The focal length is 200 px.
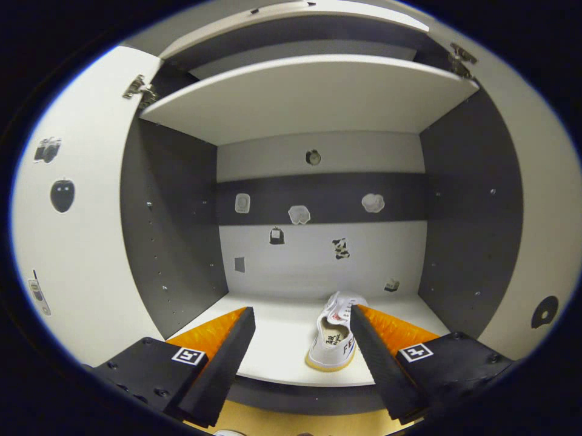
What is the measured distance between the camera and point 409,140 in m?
0.35

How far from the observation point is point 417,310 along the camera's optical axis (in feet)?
0.99

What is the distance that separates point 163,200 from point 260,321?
0.32 meters

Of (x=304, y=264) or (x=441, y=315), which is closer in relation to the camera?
(x=441, y=315)

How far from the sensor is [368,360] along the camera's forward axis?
0.08 m

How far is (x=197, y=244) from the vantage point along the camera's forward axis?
38.2cm

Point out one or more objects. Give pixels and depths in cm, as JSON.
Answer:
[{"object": "placed shoe", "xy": [334, 336], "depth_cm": 20.7}, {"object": "shoe cabinet", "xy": [310, 97], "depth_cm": 23.5}]

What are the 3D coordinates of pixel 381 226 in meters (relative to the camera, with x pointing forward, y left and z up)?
(0.387, -0.195, -0.021)

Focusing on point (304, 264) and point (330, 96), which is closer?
point (330, 96)

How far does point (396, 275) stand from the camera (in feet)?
1.26

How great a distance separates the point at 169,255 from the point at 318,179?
34.8 centimetres

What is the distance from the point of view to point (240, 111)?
0.894 ft

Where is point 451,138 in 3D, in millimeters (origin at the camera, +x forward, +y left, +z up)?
(216, -270, 158)

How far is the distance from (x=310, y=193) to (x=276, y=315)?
0.31 meters

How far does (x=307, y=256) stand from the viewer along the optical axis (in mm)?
430

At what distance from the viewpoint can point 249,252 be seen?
1.504ft

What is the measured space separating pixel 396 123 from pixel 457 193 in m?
0.20
